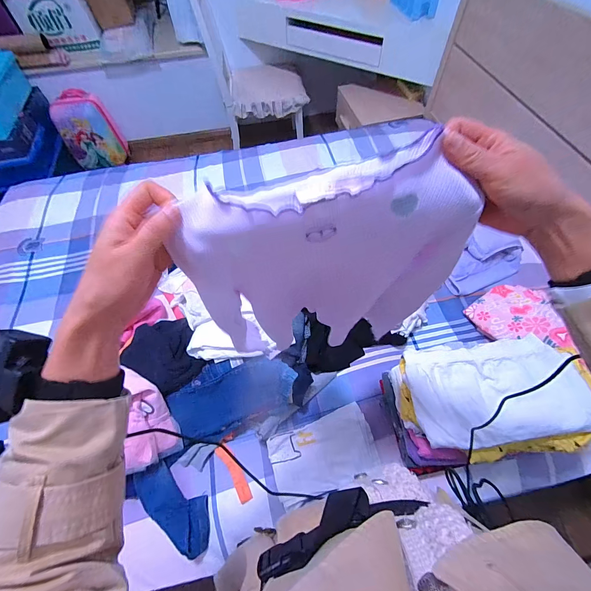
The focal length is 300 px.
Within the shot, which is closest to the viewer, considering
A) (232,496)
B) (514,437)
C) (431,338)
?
(514,437)

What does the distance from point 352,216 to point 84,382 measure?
25.7 cm

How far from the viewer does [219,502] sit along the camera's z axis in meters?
0.72

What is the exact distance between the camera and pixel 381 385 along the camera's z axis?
2.697ft

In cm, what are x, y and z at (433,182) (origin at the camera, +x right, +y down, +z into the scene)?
(11.6, -9.5, 25.3)

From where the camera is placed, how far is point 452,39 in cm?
126.0

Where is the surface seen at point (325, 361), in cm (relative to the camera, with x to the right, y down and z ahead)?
(8.5, 18.7, 85.2)

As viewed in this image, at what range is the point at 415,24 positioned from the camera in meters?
1.42

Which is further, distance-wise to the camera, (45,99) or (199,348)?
(45,99)

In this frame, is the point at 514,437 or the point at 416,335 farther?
the point at 416,335

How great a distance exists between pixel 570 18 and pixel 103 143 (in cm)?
237.5

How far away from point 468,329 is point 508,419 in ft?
1.12

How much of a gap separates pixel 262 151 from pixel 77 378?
144.0 cm

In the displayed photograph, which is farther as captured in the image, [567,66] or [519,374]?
[567,66]

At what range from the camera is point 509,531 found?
0.776 ft

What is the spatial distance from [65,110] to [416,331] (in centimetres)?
240.9

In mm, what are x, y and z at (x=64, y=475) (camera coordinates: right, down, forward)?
(-165, 129, 215)

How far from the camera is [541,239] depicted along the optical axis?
25.6cm

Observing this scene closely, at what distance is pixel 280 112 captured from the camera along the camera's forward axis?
6.019 feet

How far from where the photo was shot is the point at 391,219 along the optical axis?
274 millimetres

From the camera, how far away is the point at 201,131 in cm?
231.6

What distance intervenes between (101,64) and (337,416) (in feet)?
7.99

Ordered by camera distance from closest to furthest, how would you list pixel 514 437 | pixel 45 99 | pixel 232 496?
pixel 514 437 → pixel 232 496 → pixel 45 99
